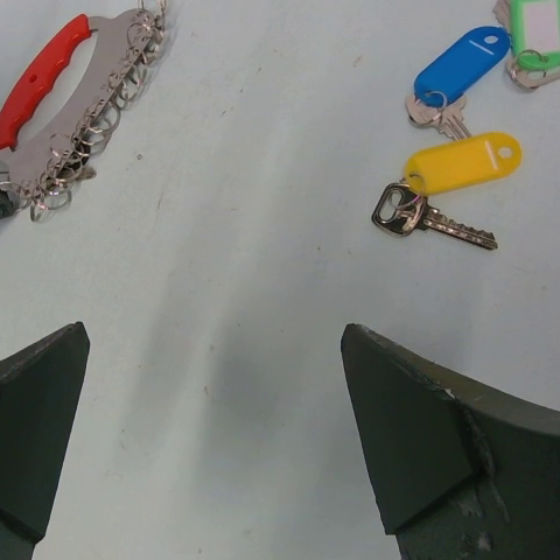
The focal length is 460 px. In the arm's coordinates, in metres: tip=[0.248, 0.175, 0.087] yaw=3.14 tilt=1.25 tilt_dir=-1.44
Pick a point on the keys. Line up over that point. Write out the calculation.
Keys: at (422, 216)
Where the gripper would land: (276, 367)
Gap right in the image ≈ 0.074 m
Gap up in the image ≈ 0.063 m
Image right, in the arm's axes = (cos(yaw), sin(yaw)) = (cos(3.14), sin(3.14)) = (-1.000, 0.002)
Image up, in the arm's axes = (-sin(yaw), cos(yaw)) = (-0.002, -1.000)
Move = gap right · image right + gap up · image up = 0.074 · (-1.000, 0.002) + 0.063 · (-0.002, -1.000) = (-0.074, -0.063) m
Target = tip + move = (0.248, 0.175) + (-0.074, -0.063) = (0.174, 0.112) m
Distance to move = √((-0.074)² + (-0.063)²) = 0.097 m
Already lined up (within 0.02 m)? 0.097 ≥ 0.02, so no
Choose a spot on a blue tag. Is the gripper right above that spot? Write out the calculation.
Blue tag: at (463, 64)
Where the gripper would land: (276, 367)
Gap right in the image ≈ 0.103 m
Gap up in the image ≈ 0.136 m
Image right, in the arm's axes = (cos(yaw), sin(yaw)) = (cos(3.14), sin(3.14)) = (-1.000, 0.002)
Image up, in the arm's axes = (-sin(yaw), cos(yaw)) = (-0.002, -1.000)
Move = gap right · image right + gap up · image up = 0.103 · (-1.000, 0.002) + 0.136 · (-0.002, -1.000) = (-0.103, -0.136) m
Target = tip + move = (0.248, 0.175) + (-0.103, -0.136) = (0.145, 0.039) m
Distance to move = √((-0.103)² + (-0.136)²) = 0.171 m
Lined up (within 0.02 m)? 0.171 ≥ 0.02, so no
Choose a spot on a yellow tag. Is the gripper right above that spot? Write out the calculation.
Yellow tag: at (463, 161)
Where the gripper would land: (276, 367)
Gap right in the image ≈ 0.094 m
Gap up in the image ≈ 0.085 m
Image right, in the arm's axes = (cos(yaw), sin(yaw)) = (cos(3.14), sin(3.14)) = (-1.000, 0.002)
Image up, in the arm's axes = (-sin(yaw), cos(yaw)) = (-0.002, -1.000)
Move = gap right · image right + gap up · image up = 0.094 · (-1.000, 0.002) + 0.085 · (-0.002, -1.000) = (-0.094, -0.085) m
Target = tip + move = (0.248, 0.175) + (-0.094, -0.085) = (0.154, 0.090) m
Distance to move = √((-0.094)² + (-0.085)²) = 0.127 m
Lined up (within 0.02 m)? 0.127 ≥ 0.02, so no
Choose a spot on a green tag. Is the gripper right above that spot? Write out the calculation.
Green tag: at (541, 26)
Where the gripper would land: (276, 367)
Gap right in the image ≈ 0.137 m
Gap up in the image ≈ 0.146 m
Image right, in the arm's axes = (cos(yaw), sin(yaw)) = (cos(3.14), sin(3.14)) = (-1.000, 0.002)
Image up, in the arm's axes = (-sin(yaw), cos(yaw)) = (-0.002, -1.000)
Move = gap right · image right + gap up · image up = 0.137 · (-1.000, 0.002) + 0.146 · (-0.002, -1.000) = (-0.137, -0.146) m
Target = tip + move = (0.248, 0.175) + (-0.137, -0.146) = (0.111, 0.029) m
Distance to move = √((-0.137)² + (-0.146)²) = 0.200 m
Lined up (within 0.02 m)? 0.200 ≥ 0.02, so no
